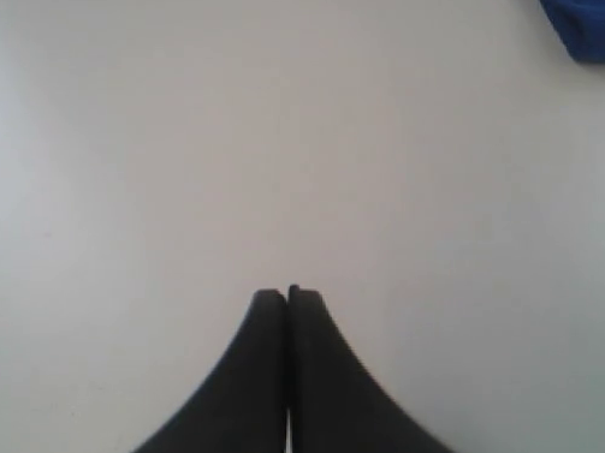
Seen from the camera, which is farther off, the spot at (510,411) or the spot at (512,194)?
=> spot at (512,194)
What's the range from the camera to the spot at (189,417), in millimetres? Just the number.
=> 75
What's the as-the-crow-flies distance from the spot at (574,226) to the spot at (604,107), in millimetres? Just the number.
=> 83
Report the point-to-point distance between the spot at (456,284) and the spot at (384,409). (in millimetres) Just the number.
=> 176
